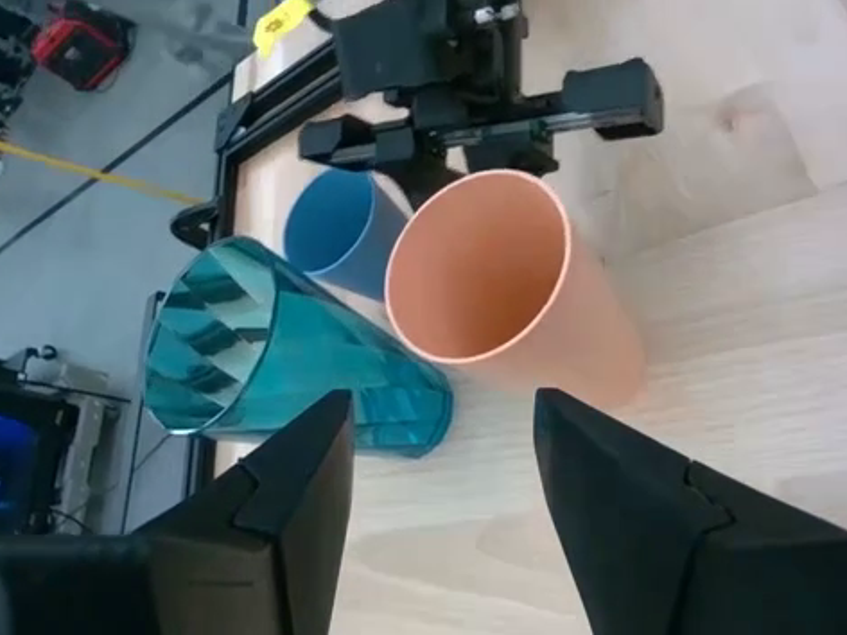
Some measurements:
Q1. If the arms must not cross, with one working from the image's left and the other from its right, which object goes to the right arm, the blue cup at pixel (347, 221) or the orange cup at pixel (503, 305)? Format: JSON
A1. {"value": "the orange cup"}

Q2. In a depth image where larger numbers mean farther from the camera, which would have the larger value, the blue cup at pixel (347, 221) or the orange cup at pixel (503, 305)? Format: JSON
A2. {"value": "the blue cup"}

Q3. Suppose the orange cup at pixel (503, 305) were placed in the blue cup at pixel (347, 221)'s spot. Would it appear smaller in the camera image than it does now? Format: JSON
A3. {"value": "yes"}

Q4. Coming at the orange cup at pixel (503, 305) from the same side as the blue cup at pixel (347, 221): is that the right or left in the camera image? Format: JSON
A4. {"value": "left"}

